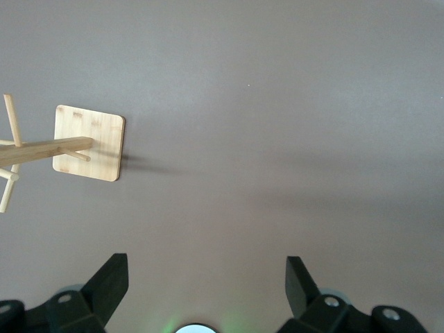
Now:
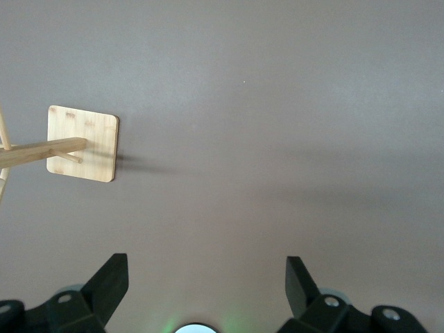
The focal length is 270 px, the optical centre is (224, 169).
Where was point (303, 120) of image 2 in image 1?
[306, 123]
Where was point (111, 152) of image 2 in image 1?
[116, 152]
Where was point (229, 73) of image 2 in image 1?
[234, 76]
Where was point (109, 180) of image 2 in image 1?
[114, 180]
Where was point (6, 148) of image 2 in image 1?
[17, 144]
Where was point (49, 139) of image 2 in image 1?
[56, 137]
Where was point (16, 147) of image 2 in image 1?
[27, 144]
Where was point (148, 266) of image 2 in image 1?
[150, 265]
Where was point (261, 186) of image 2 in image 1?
[263, 188]
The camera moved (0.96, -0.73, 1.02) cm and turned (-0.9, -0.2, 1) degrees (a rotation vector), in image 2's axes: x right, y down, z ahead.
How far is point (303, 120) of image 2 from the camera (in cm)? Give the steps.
In image 1: (306, 123)
Lens distortion: small
Without the rotation = (306, 123) rotated by (0.9, 0.2, -1) degrees = (306, 117)
Disparity in x = 306 − 303 = 3 px, too small to triangulate
Depth ≈ 60.4 cm
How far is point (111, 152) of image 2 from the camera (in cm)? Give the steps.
In image 1: (116, 152)
Lens distortion: small
Without the rotation = (116, 152) rotated by (0.9, 0.2, -1) degrees = (117, 150)
Disparity in x = 117 − 111 = 6 px, too small to triangulate
Depth ≈ 62.4 cm
